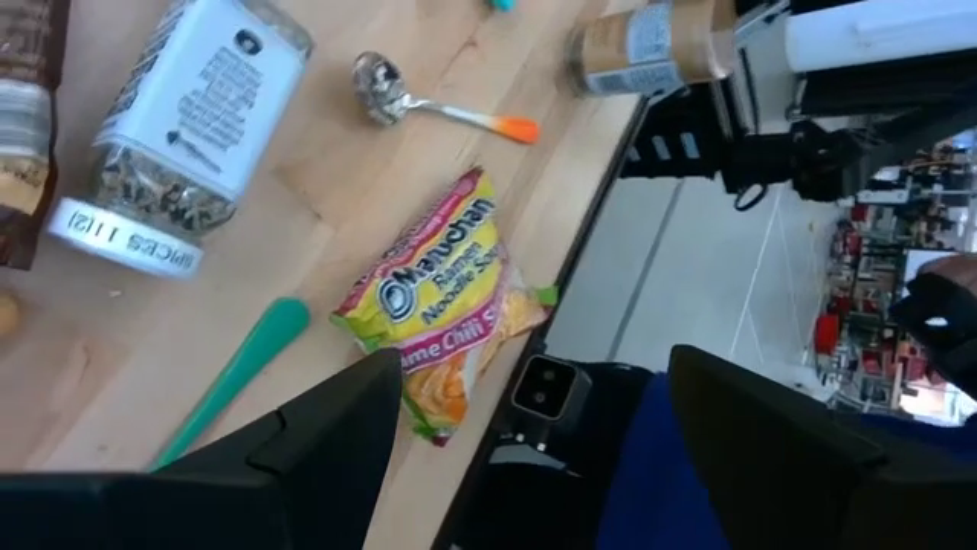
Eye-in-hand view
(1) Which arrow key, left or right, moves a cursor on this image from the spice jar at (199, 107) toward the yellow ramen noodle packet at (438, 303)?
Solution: right
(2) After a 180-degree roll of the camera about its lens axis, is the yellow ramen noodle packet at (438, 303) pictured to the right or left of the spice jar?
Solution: left
